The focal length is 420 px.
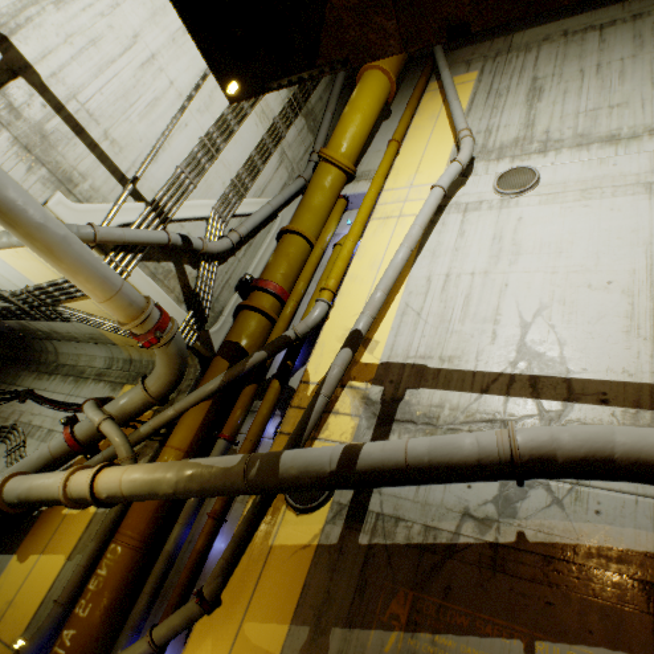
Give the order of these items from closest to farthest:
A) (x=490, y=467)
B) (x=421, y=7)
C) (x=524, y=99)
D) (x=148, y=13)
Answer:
(x=421, y=7)
(x=490, y=467)
(x=148, y=13)
(x=524, y=99)

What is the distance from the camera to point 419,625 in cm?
422

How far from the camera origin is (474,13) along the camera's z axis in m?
3.39

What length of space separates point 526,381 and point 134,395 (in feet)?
21.1

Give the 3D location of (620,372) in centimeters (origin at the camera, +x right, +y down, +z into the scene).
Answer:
(365, 57, 499)

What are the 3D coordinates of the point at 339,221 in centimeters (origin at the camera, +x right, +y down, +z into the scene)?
(35, -248, 1048)

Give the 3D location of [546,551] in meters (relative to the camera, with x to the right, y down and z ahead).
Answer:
(2.33, 2.39, 4.15)

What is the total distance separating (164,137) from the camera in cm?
757

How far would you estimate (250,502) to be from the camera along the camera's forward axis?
239 inches

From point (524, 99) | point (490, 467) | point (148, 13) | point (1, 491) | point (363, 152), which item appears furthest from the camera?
point (363, 152)

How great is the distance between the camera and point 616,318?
17.9 feet

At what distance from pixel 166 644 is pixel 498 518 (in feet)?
14.2

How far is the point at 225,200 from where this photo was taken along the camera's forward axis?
28.7 feet

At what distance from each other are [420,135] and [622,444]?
8983mm

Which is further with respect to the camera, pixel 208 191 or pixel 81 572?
pixel 208 191

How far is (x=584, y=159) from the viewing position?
300 inches

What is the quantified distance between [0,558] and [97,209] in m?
6.31

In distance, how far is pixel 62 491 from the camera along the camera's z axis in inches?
239

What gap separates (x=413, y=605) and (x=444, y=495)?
126 cm

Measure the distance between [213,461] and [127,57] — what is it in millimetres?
6336

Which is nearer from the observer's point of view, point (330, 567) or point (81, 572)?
point (330, 567)

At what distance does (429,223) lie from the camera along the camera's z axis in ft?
27.3

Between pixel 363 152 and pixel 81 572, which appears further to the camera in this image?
pixel 363 152
